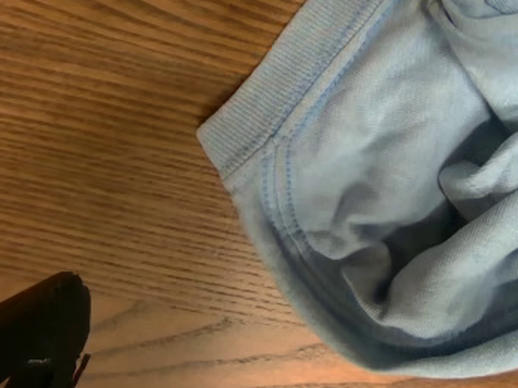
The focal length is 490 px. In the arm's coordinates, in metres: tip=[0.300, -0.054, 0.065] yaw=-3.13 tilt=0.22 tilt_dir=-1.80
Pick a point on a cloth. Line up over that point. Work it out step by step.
Cloth: at (430, 85)
Going straight down, the gripper lands at: (307, 182)
Offset right in the image ~ 0.039 m
Offset up in the image ~ 0.033 m
Image right, in the arm's axes = (cos(yaw), sin(yaw)) = (cos(-3.13), sin(-3.13)) = (-1.000, -0.012)
Image up, in the arm's axes = (-sin(yaw), cos(yaw)) = (0.012, -1.000)
Move = offset right * image right + offset up * image up = 0.039 * (-1.000, -0.012) + 0.033 * (0.012, -1.000) = (-0.039, -0.033) m
Target = tip + move = (0.300, -0.054) + (-0.039, -0.033) = (0.261, -0.087) m
Distance to move = sqrt((-0.039)**2 + (-0.033)**2) = 0.051 m
Lined up before moving (within 0.02 m)? 0.051 >= 0.02, so no
